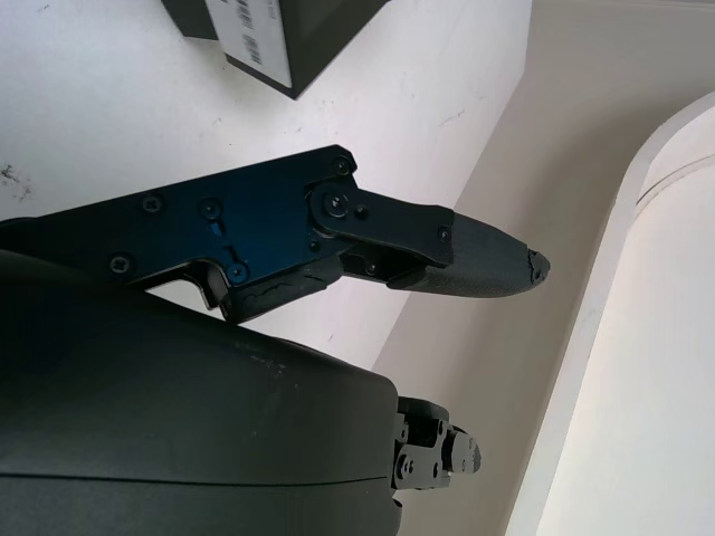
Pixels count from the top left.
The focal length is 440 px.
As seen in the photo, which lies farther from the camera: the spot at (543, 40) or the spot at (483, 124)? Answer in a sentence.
Between the spot at (483, 124) and the spot at (543, 40), the one that lies farther from the camera is the spot at (543, 40).
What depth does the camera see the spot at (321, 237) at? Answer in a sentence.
From the viewpoint of this photo, the spot at (321, 237) is 8.7 centimeters away.
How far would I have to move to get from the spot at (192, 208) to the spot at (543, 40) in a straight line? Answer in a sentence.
The distance separating the spot at (192, 208) and the spot at (543, 40) is roughly 102.8 centimeters.
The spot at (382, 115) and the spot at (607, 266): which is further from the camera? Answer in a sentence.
From the camera's viewpoint, the farther of the spot at (382, 115) and the spot at (607, 266) is the spot at (607, 266).
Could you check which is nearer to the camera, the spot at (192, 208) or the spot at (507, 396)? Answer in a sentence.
Between the spot at (192, 208) and the spot at (507, 396), the one closer to the camera is the spot at (192, 208).
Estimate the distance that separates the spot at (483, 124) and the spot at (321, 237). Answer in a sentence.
In the real scene, the spot at (483, 124) and the spot at (321, 237) are separated by 75.6 centimeters, point to point.
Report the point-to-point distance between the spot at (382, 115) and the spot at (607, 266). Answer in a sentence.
Going straight from the spot at (382, 115) to the spot at (607, 266) covers 40.6 centimeters.
